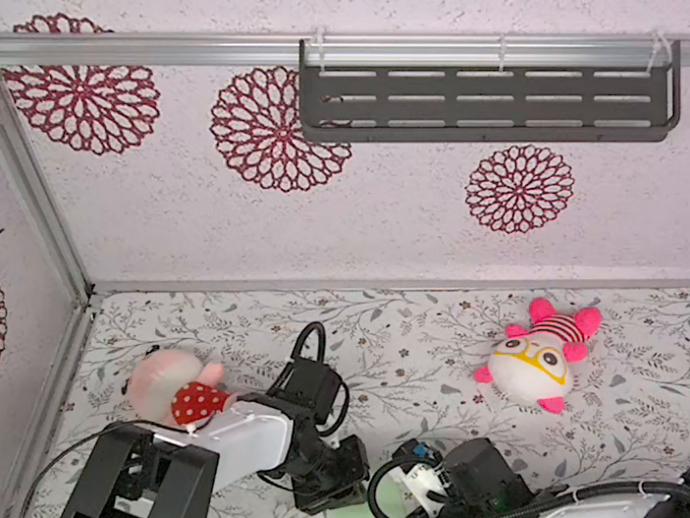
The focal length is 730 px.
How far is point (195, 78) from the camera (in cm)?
99.6
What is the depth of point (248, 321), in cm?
119.8
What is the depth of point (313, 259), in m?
1.25
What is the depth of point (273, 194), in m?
1.14
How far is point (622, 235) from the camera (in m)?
1.23
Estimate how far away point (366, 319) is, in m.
1.20
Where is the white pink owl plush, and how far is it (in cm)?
(533, 366), 103.0 cm
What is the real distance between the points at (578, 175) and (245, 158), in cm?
51.1
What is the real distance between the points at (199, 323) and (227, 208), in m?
0.19
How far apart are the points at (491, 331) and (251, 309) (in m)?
0.40
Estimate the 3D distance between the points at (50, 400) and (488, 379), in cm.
68.5
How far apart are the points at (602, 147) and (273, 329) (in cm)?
57.9
